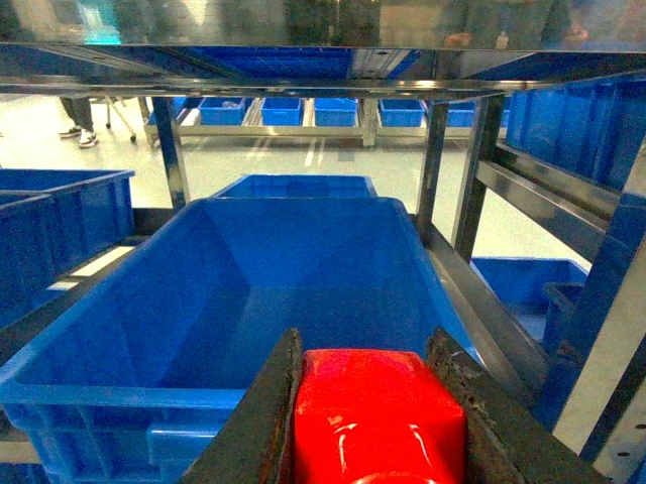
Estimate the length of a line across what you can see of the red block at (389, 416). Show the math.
Actual size ~ 3.1 cm
Edges: (294, 416), (464, 416)
Apparent size = 464 - 294 = 170 px
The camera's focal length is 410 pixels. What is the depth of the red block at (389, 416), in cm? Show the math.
Distance = focal length * actual size / apparent size = 410 * 3.1 / 170 = 7.5 cm
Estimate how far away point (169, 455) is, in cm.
25.9
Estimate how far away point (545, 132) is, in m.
0.87
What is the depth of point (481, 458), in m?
0.07
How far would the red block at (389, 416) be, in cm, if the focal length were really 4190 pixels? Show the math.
Distance = focal length * actual size / apparent size = 4190 * 3.1 / 170 = 76.4 cm
